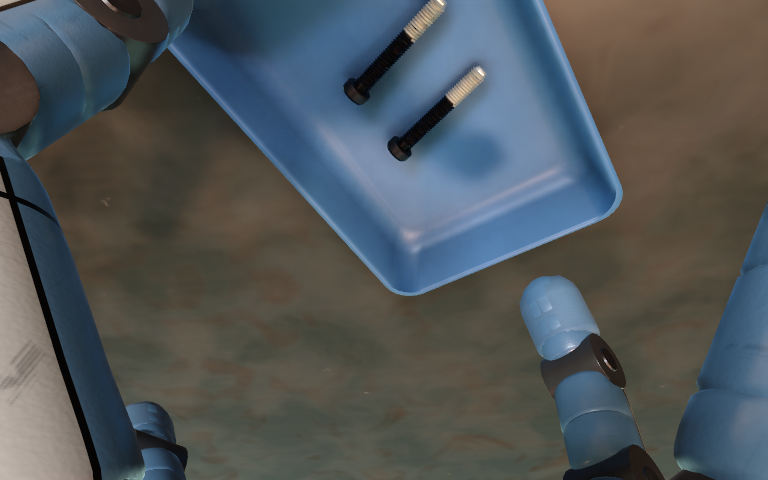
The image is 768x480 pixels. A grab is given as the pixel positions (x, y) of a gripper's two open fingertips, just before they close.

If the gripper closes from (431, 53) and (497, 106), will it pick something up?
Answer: Yes

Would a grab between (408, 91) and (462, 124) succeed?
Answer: Yes

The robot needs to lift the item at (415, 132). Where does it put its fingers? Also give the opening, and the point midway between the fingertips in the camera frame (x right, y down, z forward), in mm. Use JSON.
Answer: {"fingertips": [[407, 85], [463, 130]], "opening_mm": 28, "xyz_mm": [19, -48, 205]}

